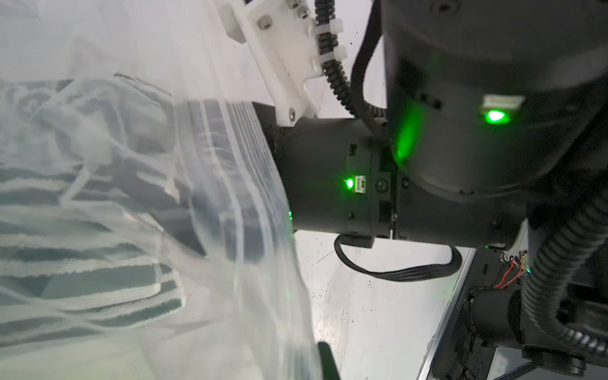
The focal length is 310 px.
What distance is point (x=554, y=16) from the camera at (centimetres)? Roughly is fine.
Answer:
6 cm
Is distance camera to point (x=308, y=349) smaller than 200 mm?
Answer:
yep
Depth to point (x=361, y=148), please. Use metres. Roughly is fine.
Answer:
0.14 m
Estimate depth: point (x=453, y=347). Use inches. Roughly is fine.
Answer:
15 in
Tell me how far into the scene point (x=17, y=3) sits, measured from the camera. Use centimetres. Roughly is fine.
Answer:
29 cm
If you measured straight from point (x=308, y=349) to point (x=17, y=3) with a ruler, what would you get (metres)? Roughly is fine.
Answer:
0.40 m
